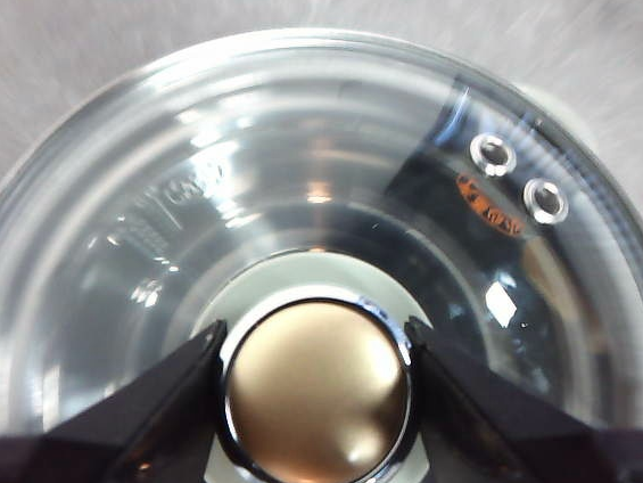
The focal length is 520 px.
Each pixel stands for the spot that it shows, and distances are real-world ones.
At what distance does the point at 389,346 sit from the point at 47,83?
0.377 metres

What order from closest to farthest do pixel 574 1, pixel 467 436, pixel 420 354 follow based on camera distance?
pixel 467 436
pixel 420 354
pixel 574 1

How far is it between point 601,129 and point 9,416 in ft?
1.275

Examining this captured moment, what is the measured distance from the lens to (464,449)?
0.094 meters

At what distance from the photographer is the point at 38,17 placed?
0.396 m

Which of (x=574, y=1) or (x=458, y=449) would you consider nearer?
(x=458, y=449)

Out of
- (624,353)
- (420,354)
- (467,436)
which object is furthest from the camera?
(624,353)

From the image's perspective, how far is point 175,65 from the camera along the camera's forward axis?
157 mm

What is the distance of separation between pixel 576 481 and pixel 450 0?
1.335 ft

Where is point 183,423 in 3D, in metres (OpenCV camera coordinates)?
(-0.026, 0.034, 0.097)

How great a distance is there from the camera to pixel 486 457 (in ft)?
0.277

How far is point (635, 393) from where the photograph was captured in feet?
0.507

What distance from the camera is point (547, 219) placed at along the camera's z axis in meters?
0.160

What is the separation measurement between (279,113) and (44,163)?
0.071 metres

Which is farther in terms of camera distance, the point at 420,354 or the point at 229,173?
the point at 229,173

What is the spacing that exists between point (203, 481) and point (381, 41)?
0.435 feet

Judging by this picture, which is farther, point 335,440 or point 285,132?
point 285,132

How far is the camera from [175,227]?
171 millimetres

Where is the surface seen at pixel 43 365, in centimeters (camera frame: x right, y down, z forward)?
(-8.2, 3.6, 15.3)

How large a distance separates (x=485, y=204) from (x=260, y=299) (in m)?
0.088

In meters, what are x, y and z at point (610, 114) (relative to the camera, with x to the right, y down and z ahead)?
(0.208, -0.092, 0.376)

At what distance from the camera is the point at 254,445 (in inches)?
3.99

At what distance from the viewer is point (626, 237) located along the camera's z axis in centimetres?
15.5
